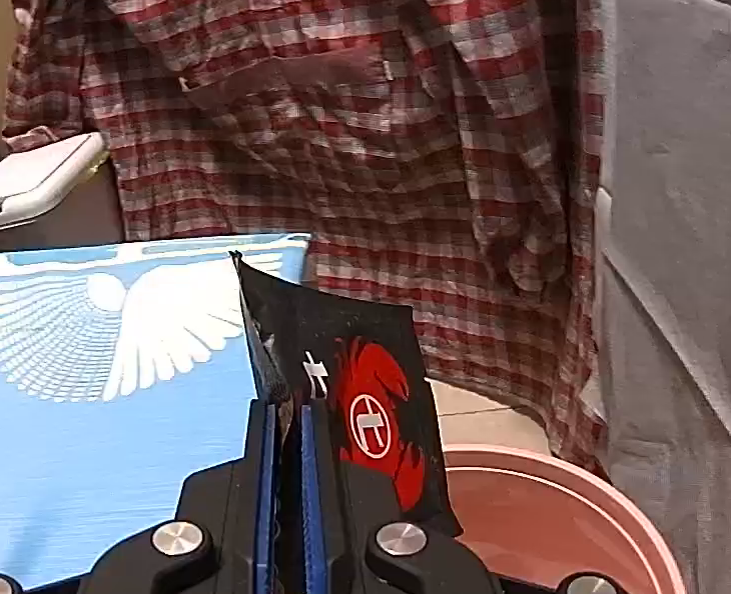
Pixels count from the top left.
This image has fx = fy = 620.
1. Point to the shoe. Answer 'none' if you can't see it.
none
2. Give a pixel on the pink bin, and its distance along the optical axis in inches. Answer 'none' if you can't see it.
[636, 548], 12.1 in
